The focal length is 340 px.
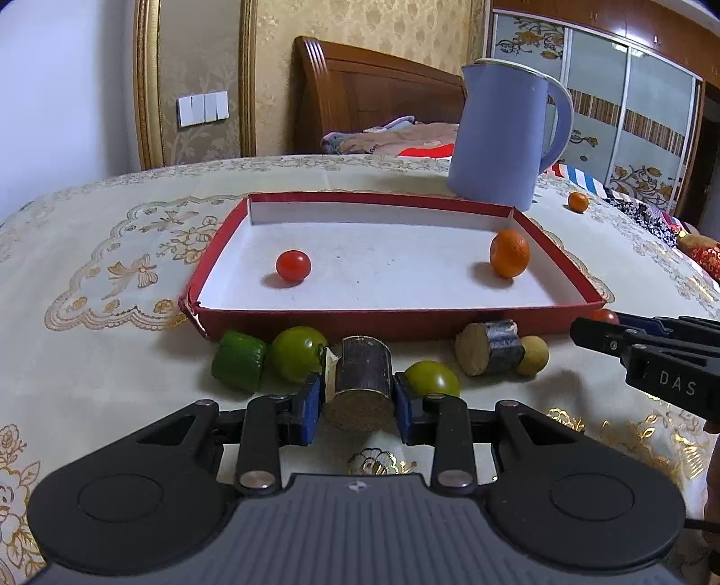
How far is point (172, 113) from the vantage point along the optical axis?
738 mm

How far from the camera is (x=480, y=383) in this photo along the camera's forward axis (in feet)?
0.666

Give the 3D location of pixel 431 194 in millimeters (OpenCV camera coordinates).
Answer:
(114, -159, 486)

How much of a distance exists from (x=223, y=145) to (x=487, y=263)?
0.945 meters

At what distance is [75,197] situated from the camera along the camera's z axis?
0.461 meters

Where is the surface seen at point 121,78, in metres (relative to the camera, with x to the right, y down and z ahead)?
(-0.652, -0.615, 0.607)

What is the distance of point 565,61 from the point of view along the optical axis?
7.404ft

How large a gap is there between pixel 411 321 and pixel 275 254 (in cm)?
15.5

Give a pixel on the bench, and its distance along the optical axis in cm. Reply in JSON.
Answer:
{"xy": [112, 360], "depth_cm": 19.0}

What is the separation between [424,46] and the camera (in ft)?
5.469

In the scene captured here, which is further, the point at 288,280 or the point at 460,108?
the point at 460,108

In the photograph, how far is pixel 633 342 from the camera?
0.133 m

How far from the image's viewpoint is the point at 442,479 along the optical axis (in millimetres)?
61

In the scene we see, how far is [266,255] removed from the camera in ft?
1.006

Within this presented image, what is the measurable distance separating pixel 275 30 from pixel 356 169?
85.3 centimetres

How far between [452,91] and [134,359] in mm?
2542

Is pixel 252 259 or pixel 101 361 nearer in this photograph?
pixel 101 361

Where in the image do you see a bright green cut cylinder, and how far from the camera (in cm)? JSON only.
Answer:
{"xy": [239, 360], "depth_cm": 17.8}

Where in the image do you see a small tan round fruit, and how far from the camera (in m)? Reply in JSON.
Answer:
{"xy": [532, 355], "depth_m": 0.200}

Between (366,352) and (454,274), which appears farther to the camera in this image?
(454,274)
